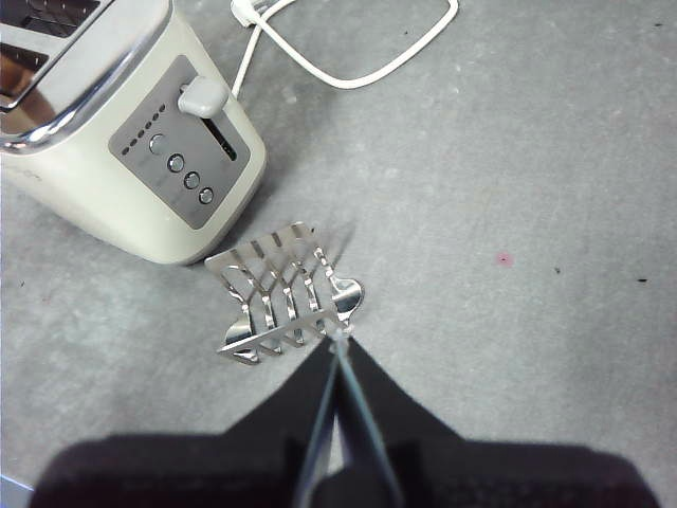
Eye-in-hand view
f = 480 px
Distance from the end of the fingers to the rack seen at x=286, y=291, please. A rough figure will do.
0.26 m
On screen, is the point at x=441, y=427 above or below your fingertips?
Below
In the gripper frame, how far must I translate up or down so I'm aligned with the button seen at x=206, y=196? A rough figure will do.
Down: 0.02 m
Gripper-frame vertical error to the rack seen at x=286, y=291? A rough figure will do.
Down: 0.10 m
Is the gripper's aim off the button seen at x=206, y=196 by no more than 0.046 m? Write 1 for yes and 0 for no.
0
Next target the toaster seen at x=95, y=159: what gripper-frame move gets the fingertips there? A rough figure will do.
Left: 0.15 m, up: 0.02 m and forward: 0.18 m
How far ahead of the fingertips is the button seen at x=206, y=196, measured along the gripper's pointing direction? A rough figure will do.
0.25 m
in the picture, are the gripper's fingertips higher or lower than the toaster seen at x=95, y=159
Lower
